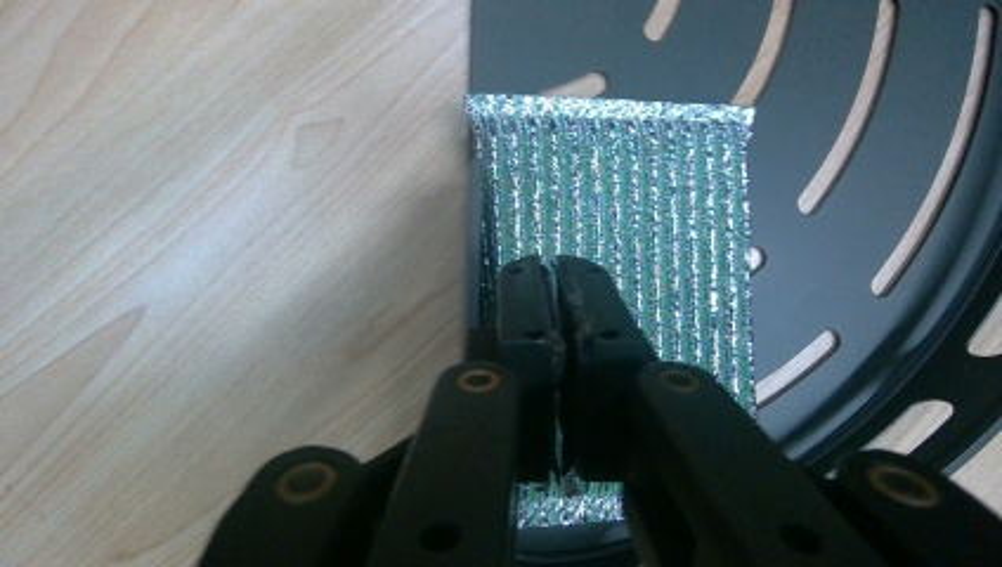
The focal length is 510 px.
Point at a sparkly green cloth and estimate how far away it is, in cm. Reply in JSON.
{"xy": [613, 176], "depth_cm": 14.6}
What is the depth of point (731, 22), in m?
0.178
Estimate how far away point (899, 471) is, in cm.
5.8
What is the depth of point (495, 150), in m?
0.140
